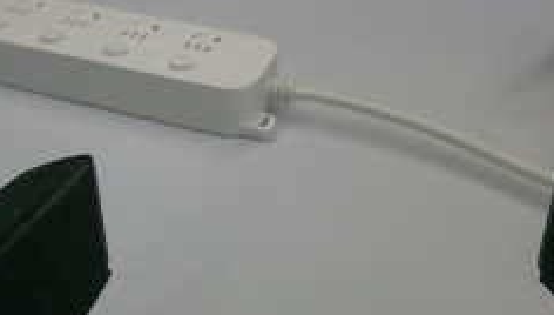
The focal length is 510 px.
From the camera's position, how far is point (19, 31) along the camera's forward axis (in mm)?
318

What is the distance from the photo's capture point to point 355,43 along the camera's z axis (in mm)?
401

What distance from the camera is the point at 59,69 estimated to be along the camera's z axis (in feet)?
0.999

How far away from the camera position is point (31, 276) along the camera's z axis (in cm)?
7.2

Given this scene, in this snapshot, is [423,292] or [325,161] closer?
[423,292]

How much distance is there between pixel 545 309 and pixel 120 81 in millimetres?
244

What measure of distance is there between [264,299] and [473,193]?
5.04 inches

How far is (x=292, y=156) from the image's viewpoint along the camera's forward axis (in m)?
0.283

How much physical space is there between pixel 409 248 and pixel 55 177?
0.179 m

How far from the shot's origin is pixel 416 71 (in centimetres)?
36.7

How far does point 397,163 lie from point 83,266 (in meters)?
0.221

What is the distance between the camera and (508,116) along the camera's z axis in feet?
1.063

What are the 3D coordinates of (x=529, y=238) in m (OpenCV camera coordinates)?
(0.120, 0.039, 0.237)

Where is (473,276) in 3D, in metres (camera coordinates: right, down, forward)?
(0.086, 0.052, 0.217)

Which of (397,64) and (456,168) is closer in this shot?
(456,168)

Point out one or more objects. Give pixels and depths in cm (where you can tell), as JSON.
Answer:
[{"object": "strip", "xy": [109, 55], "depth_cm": 30.0}, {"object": "cord", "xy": [426, 128]}]

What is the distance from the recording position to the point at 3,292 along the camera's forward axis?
0.066 metres

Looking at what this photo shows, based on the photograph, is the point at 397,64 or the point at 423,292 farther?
the point at 397,64
